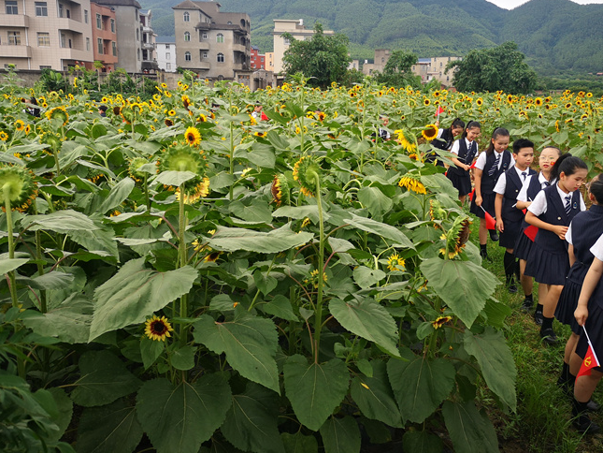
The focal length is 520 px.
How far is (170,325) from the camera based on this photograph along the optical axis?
1.60 meters

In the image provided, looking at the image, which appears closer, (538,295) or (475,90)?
(538,295)

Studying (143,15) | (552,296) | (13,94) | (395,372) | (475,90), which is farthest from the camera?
(143,15)

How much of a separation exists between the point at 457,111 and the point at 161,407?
935cm

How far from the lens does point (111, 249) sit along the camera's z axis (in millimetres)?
1714

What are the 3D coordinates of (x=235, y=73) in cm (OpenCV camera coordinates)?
(-702, -1624, 5493)

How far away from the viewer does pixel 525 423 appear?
295 cm

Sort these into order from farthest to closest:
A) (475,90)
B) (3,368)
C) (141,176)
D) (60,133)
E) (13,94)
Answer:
(475,90), (13,94), (60,133), (141,176), (3,368)

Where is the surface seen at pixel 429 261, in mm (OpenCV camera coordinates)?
(426, 116, 1710)

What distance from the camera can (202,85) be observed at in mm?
7110

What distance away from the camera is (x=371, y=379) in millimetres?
1865

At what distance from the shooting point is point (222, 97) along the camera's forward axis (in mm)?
6744

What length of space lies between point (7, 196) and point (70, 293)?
0.52m

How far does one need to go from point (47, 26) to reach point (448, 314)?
44.9 metres

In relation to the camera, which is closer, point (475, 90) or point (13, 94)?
point (13, 94)

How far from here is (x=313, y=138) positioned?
3.57m

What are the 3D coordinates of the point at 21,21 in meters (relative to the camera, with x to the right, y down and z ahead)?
(-20.63, -15.19, 38.82)

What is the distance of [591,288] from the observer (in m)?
3.03

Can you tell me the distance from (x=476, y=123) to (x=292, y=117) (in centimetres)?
341

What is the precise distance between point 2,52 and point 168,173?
4526cm

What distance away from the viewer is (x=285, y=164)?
112 inches

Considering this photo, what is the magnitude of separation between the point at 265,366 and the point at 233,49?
192ft
